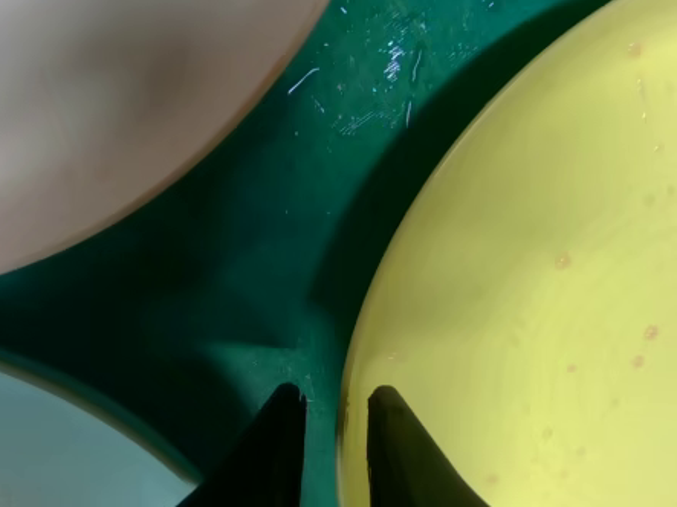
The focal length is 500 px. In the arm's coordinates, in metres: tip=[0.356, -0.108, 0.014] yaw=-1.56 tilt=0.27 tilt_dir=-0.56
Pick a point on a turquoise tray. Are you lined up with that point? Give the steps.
Turquoise tray: at (274, 263)
Spot straight below the gripper: (321, 364)
Error right in the picture ~ -0.010 m
Error up in the picture ~ 0.024 m
Picture right, in the arm's axes = (cos(yaw), sin(yaw)) = (cos(-1.56), sin(-1.56)) = (0.011, -1.000)
Picture up, in the arm's axes = (-sin(yaw), cos(yaw)) = (1.000, 0.011)
Move = error right * picture right + error up * picture up = -0.010 * (0.011, -1.000) + 0.024 * (1.000, 0.011) = (0.024, 0.010) m
New position = tip + move = (0.356, -0.108) + (0.024, 0.010) = (0.380, -0.098) m
Length of the move = sqrt(0.024**2 + 0.010**2) = 0.026 m
Lined up (within 0.02 m)? 0.026 >= 0.02, so no
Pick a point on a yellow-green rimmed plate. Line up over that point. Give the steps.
Yellow-green rimmed plate: at (610, 263)
Spot straight below the gripper: (321, 364)
Error right in the picture ~ 0.068 m
Error up in the picture ~ 0.021 m
Picture right, in the arm's axes = (cos(yaw), sin(yaw)) = (cos(-1.56), sin(-1.56)) = (0.011, -1.000)
Picture up, in the arm's axes = (-sin(yaw), cos(yaw)) = (1.000, 0.011)
Move = error right * picture right + error up * picture up = 0.068 * (0.011, -1.000) + 0.021 * (1.000, 0.011) = (0.022, -0.068) m
New position = tip + move = (0.356, -0.108) + (0.022, -0.068) = (0.378, -0.176) m
Length of the move = sqrt(0.022**2 + (-0.068)**2) = 0.071 m
Lined up already (within 0.02 m)? 0.071 >= 0.02, so no
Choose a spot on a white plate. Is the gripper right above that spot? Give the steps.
White plate: at (45, 96)
Spot straight below the gripper: (321, 364)
Error right in the picture ~ -0.050 m
Error up in the picture ~ 0.058 m
Picture right, in the arm's axes = (cos(yaw), sin(yaw)) = (cos(-1.56), sin(-1.56)) = (0.011, -1.000)
Picture up, in the arm's axes = (-sin(yaw), cos(yaw)) = (1.000, 0.011)
Move = error right * picture right + error up * picture up = -0.050 * (0.011, -1.000) + 0.058 * (1.000, 0.011) = (0.057, 0.051) m
New position = tip + move = (0.356, -0.108) + (0.057, 0.051) = (0.413, -0.057) m
Length of the move = sqrt(0.057**2 + 0.051**2) = 0.076 m
Lined up (within 0.02 m)? 0.076 >= 0.02, so no
